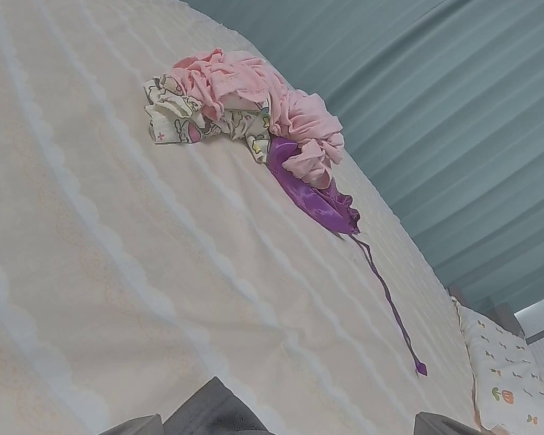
viewer distance to pixel (79,249): 15.1 cm
straight-line distance pixel (520,298) to pixel (323,219): 164.3 cm
camera distance difference pixel (455,359) vs pixel (350,266): 16.7 cm
farther from camera (pixel (520,298) vs pixel (323,219)): pixel (520,298)
estimated 3D distance, pixel (455,359) to pixel (350,266): 52.2 cm
pixel (176,151) depth: 29.6 cm
